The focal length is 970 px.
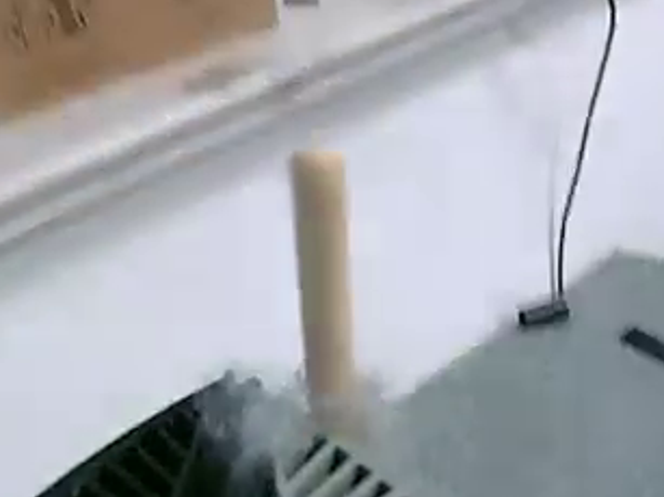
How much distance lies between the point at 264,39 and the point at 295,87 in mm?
61

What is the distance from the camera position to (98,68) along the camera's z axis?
0.513m

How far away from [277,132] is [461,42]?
153 mm

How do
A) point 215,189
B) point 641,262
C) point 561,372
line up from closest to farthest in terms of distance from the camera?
1. point 215,189
2. point 561,372
3. point 641,262

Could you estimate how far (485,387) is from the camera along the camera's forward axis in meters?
0.665

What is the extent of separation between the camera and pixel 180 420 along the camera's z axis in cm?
12.5

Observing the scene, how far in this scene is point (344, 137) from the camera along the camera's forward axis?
58.5 cm

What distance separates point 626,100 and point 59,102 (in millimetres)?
449

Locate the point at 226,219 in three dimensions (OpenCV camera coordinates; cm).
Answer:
(-5.9, -1.6, 54.3)

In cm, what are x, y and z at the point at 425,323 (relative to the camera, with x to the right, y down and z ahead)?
(6.3, 5.1, 67.2)

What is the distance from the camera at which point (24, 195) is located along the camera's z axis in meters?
0.430

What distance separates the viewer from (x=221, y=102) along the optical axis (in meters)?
0.486

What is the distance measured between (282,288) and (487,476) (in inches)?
6.55

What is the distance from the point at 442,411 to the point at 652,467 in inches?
5.35

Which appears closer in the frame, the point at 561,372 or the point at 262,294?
the point at 262,294

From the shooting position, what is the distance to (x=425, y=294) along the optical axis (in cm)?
66.5

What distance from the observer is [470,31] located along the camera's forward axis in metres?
0.634

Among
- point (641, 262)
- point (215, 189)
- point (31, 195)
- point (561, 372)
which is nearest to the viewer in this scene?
point (31, 195)

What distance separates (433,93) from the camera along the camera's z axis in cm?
62.5

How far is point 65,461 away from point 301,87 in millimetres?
234

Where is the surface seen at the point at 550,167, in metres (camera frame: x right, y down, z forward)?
(0.158, -0.059, 0.720)

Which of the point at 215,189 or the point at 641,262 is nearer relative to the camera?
the point at 215,189
